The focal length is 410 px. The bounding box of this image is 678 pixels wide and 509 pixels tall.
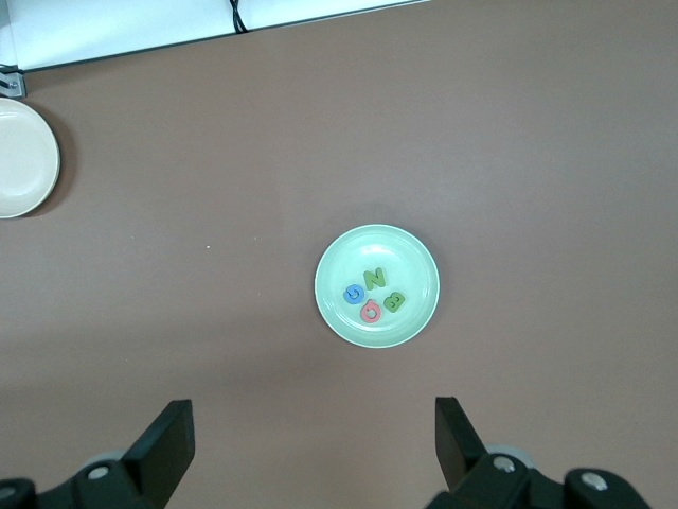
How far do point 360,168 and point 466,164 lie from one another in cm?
17.2

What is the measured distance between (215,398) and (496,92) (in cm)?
69.0

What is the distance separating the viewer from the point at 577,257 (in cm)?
65.8

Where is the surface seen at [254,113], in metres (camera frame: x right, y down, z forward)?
(-0.144, -0.236, 0.679)

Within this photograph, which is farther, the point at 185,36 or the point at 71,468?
the point at 71,468

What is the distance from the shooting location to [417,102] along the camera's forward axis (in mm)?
663

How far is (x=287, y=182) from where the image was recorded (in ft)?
2.23

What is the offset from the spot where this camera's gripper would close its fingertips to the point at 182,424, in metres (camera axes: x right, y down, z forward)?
(-0.043, -0.002, -0.025)

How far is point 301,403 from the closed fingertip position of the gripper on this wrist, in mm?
567

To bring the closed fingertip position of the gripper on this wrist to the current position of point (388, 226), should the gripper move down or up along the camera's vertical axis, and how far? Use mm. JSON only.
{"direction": "up", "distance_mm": 107}

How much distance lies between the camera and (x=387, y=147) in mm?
669

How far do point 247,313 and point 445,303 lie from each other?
33.1cm

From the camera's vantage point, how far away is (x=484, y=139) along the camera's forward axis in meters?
0.66

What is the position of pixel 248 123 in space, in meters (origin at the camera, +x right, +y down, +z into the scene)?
(-0.155, -0.220, 0.680)

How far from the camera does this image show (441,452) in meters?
0.14

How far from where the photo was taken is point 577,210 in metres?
0.66

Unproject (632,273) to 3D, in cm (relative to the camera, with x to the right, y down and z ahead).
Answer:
(47.0, 2.7, 65.4)

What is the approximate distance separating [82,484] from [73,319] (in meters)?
0.74

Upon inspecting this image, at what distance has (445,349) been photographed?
2.222 ft

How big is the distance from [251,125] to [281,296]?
289 millimetres

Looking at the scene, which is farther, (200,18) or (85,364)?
(85,364)

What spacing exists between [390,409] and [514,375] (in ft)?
0.70

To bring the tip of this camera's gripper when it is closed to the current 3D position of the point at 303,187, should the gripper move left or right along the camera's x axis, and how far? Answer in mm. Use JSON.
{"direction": "left", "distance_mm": 52}

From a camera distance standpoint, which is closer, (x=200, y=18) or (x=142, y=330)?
(x=200, y=18)

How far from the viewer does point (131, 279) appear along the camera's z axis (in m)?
0.70
